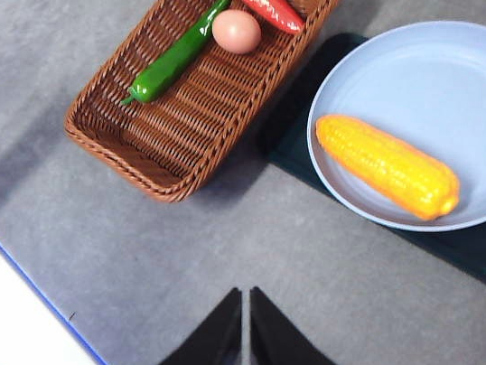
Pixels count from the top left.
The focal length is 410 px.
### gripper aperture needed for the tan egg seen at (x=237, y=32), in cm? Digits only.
5.3

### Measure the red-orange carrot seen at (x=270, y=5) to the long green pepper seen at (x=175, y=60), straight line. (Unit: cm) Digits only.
11.8

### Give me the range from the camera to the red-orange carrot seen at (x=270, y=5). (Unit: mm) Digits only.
440

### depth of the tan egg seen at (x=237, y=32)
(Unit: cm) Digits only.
43.1

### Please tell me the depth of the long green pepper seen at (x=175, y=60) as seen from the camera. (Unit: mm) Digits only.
458

